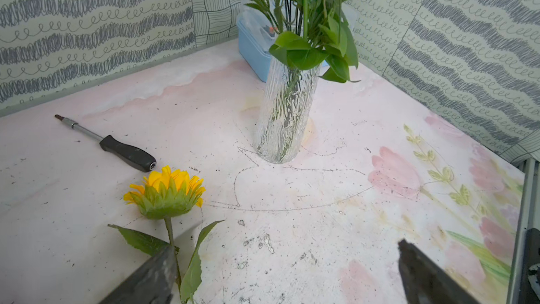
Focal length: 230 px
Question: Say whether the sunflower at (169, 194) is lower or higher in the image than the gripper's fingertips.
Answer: higher

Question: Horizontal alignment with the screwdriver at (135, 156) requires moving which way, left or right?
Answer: left

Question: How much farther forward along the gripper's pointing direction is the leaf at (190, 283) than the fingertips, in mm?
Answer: approximately 95 mm

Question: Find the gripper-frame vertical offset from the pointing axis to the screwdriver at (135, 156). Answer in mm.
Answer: 100 mm down

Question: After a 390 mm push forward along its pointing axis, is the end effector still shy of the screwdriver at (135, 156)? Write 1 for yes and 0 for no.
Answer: 0

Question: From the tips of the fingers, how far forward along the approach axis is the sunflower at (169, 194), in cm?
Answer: approximately 15.4 cm

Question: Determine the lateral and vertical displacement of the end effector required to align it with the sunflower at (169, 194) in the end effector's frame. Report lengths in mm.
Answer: 143 mm to the left, 106 mm down

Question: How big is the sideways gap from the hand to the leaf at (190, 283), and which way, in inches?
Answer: 4.3 in to the left

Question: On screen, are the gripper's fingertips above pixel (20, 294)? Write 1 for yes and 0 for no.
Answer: 1

